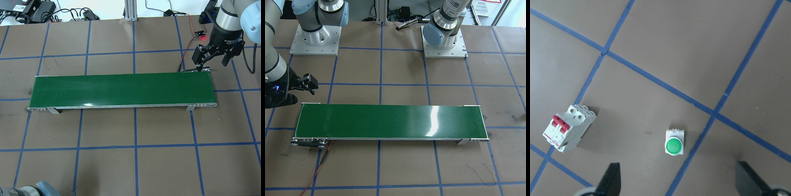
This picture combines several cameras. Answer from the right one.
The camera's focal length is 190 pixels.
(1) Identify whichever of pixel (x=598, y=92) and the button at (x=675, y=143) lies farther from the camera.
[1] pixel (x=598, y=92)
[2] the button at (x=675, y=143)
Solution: [1]
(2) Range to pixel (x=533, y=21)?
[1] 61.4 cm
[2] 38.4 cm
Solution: [2]
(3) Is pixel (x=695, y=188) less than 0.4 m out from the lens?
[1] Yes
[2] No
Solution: [1]
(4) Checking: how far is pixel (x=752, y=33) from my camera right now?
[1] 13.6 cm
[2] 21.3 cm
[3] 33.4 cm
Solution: [3]
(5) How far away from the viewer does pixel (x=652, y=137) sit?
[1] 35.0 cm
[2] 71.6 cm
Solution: [1]
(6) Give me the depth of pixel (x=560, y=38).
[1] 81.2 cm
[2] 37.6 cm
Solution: [2]
